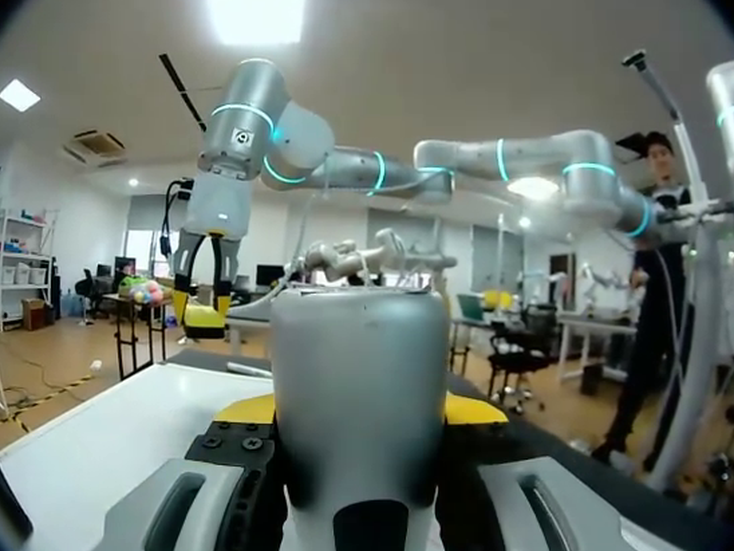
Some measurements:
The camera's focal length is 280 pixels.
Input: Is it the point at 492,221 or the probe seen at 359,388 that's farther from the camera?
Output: the point at 492,221
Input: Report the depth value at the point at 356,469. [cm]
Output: roughly 6.3 centimetres
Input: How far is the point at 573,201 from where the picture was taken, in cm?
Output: roughly 44.3 centimetres
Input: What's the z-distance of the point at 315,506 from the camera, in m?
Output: roughly 0.064 metres
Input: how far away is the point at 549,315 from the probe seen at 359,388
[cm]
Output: roughly 341.3 centimetres
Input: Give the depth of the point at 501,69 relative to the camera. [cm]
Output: roughly 158.2 centimetres
